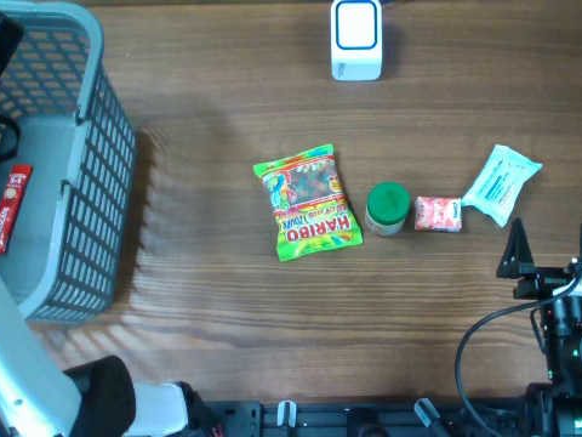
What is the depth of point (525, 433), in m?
0.72
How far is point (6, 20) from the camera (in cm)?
45.6
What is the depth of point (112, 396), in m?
0.45
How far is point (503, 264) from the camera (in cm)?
72.7
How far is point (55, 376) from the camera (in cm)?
39.9
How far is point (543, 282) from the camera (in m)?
0.67
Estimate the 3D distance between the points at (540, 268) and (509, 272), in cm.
3.7
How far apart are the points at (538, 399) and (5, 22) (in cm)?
67.8
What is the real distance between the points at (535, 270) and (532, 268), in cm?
0.3
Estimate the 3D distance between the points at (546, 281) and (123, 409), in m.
0.49
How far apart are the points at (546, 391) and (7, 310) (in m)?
0.56
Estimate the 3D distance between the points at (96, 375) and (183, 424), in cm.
24.9
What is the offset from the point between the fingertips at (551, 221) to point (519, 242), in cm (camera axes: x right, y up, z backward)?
-5.6, -2.6, 4.2
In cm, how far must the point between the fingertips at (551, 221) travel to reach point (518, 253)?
9.0
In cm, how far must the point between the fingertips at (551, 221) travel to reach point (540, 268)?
9.4
